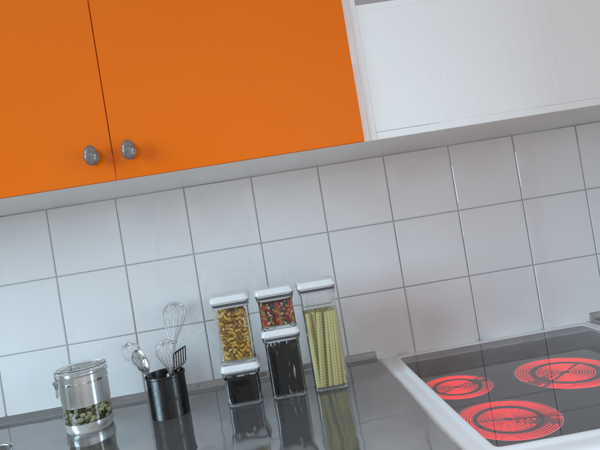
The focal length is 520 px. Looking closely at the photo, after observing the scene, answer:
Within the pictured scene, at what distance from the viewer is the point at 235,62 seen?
108cm

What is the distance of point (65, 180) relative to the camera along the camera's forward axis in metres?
1.06

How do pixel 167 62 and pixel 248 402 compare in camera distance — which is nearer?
pixel 167 62

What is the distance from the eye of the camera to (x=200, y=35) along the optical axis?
1073 millimetres

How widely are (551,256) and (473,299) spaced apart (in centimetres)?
25

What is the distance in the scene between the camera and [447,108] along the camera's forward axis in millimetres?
1108

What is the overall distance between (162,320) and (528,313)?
40.2 inches

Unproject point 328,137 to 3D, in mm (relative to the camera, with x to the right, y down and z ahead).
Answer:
(92, -171, 1083)

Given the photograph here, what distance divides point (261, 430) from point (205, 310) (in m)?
0.44

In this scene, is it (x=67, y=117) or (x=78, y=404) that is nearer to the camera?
(x=67, y=117)

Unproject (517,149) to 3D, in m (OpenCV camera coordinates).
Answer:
(0.66, -0.20, 1.47)

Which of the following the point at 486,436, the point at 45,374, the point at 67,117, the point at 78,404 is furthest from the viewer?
the point at 45,374

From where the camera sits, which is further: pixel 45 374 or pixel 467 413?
pixel 45 374

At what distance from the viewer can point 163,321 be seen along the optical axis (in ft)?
4.48

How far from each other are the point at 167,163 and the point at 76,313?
0.60 m

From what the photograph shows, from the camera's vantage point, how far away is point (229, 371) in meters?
1.21

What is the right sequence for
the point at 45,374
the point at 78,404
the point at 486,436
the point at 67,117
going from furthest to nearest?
the point at 45,374 > the point at 78,404 > the point at 67,117 > the point at 486,436

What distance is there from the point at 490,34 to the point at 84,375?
46.4 inches

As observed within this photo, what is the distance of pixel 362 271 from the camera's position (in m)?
1.44

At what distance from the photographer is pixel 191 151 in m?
1.07

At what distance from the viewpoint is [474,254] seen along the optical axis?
1.46m

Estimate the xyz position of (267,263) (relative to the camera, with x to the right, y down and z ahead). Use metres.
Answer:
(-0.05, 0.12, 1.43)

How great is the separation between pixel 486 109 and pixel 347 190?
45cm
